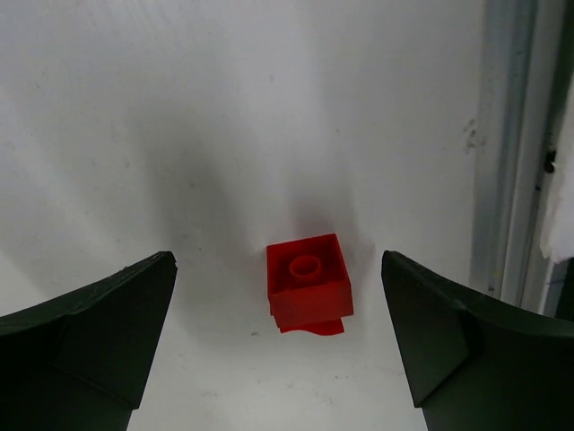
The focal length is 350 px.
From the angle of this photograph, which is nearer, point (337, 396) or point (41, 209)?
point (41, 209)

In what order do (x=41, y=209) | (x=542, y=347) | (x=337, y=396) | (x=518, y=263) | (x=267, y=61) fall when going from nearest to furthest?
(x=542, y=347)
(x=267, y=61)
(x=41, y=209)
(x=518, y=263)
(x=337, y=396)

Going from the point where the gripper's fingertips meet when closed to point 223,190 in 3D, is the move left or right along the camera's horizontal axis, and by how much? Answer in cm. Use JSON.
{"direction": "left", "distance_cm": 2.0}

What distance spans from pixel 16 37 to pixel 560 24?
17.1 cm

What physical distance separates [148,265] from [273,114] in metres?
0.070

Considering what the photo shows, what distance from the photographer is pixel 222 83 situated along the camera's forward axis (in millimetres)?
116

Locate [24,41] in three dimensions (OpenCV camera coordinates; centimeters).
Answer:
(-8.1, -5.4, 10.6)

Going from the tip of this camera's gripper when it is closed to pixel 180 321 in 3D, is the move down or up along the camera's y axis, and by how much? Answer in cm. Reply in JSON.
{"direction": "down", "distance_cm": 3.5}

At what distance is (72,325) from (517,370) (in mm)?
94

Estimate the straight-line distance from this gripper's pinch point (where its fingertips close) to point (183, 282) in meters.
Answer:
0.047

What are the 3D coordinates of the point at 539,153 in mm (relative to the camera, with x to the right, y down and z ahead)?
(100, -27, 139)

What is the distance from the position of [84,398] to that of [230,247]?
3.10 inches

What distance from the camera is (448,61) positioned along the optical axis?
0.117 m

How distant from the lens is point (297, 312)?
136 mm

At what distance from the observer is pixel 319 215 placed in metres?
0.148

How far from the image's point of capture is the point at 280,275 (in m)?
0.141

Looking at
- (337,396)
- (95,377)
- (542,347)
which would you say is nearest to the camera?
(542,347)

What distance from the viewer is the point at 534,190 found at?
14.9 centimetres

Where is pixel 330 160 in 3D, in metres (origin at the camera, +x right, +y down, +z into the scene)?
(0.016, -0.023, 0.134)

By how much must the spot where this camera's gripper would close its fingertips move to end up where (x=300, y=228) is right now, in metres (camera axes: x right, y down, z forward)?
(0.010, -0.013, 0.001)

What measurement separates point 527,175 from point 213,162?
0.419ft

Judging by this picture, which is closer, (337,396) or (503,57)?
(503,57)

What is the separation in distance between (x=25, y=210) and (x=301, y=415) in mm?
203

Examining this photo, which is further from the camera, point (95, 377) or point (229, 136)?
point (229, 136)

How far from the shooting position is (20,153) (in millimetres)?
124

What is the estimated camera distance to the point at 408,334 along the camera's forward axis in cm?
11.8

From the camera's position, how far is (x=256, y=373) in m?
0.207
